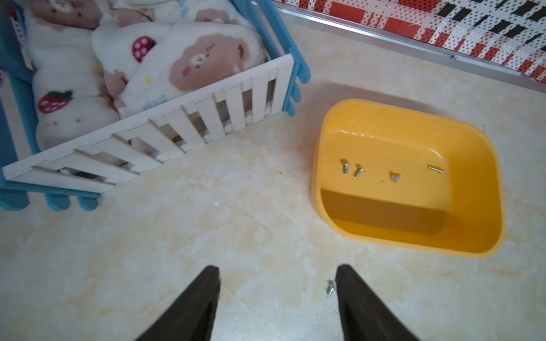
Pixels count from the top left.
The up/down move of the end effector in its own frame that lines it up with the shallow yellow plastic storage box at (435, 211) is 101 millimeters down.
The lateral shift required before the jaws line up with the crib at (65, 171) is 205 millimeters left.
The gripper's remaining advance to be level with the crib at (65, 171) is 103 millimeters.
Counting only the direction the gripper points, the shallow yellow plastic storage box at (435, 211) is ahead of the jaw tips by 174 millimeters.
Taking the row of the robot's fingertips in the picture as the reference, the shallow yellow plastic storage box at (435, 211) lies above it.
